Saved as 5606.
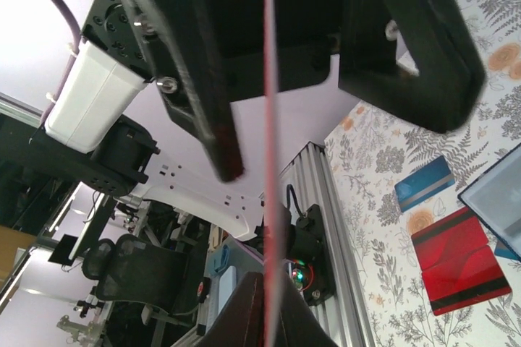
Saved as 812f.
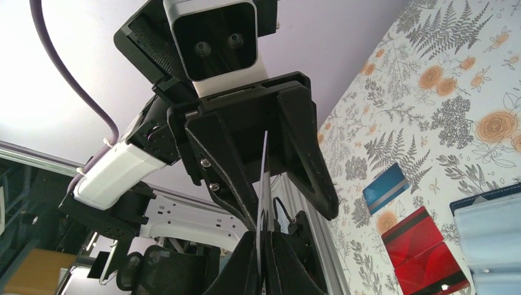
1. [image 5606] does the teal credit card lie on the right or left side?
right
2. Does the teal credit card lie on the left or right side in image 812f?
right
